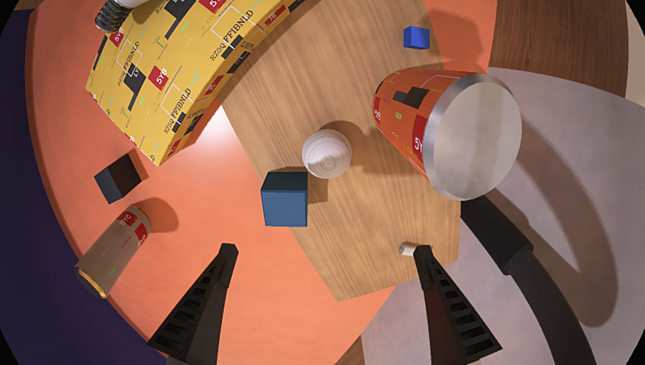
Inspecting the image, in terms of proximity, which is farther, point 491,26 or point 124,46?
point 491,26

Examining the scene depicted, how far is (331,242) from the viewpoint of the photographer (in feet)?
0.866

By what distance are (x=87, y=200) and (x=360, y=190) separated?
0.450 metres

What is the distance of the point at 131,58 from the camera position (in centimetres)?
11.3

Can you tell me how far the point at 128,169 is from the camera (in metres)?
0.195

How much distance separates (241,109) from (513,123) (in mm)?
209

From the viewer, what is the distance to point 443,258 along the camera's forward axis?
296 mm

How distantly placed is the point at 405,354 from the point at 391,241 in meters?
0.841

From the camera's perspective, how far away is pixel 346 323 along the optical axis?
0.376m

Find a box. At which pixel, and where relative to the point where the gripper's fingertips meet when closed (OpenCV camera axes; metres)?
(176, 65), offset (-0.112, -0.124, 0.014)

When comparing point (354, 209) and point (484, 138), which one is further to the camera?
point (354, 209)

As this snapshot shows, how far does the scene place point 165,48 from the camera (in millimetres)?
115

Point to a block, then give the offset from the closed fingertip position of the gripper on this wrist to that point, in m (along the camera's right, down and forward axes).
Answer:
(416,38), offset (0.076, -0.156, 0.035)

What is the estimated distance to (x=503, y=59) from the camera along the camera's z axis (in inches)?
34.16

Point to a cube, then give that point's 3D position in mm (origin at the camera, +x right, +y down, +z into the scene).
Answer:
(285, 199), at (-32, 15, 186)

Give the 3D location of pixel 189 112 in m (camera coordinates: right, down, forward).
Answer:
(-0.106, -0.055, 0.147)

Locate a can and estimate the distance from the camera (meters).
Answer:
(451, 127), 0.089 meters

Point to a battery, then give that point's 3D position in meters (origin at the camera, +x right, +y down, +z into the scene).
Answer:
(406, 249), at (0.108, 0.087, 0.261)

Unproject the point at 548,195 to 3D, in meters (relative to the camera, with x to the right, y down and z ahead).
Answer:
(0.501, 0.028, 0.305)

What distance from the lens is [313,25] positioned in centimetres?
15.4

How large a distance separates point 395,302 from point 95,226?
45.06 inches

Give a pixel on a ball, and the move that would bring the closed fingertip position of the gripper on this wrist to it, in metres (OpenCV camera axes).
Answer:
[326, 153], offset (0.001, -0.058, 0.057)
